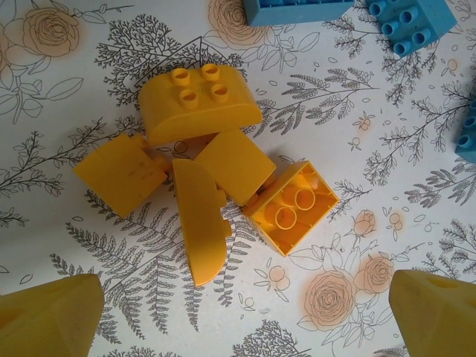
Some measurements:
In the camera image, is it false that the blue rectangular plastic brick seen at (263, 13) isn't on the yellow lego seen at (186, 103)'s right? Yes.
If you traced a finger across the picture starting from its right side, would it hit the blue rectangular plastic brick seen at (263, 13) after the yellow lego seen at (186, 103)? No.
